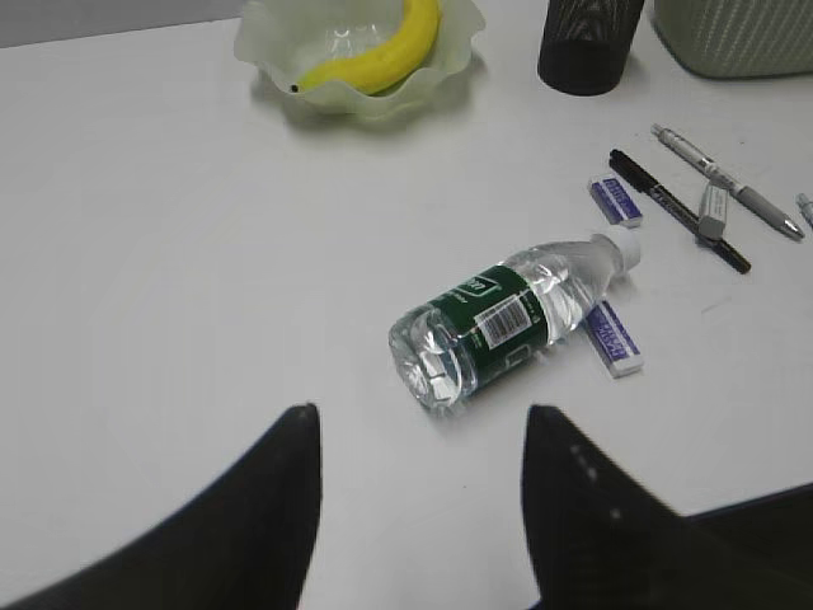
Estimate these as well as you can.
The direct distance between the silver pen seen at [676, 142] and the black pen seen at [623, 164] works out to 6 cm.
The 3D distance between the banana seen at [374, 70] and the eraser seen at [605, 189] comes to 22 cm.
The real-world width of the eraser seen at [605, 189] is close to 2 cm.
